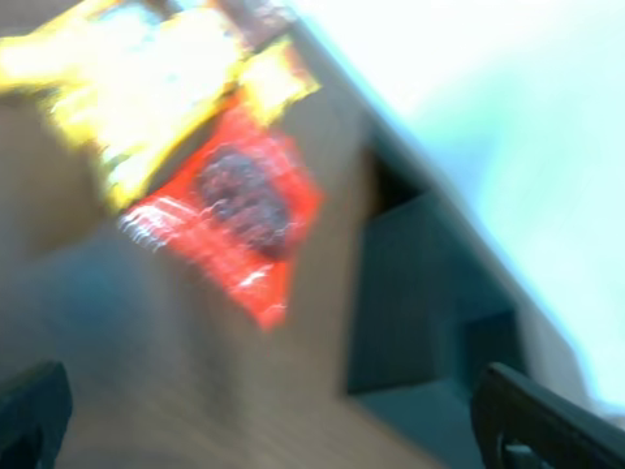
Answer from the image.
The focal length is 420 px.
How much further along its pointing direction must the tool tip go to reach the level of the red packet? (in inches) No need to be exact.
about 7in
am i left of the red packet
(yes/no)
no
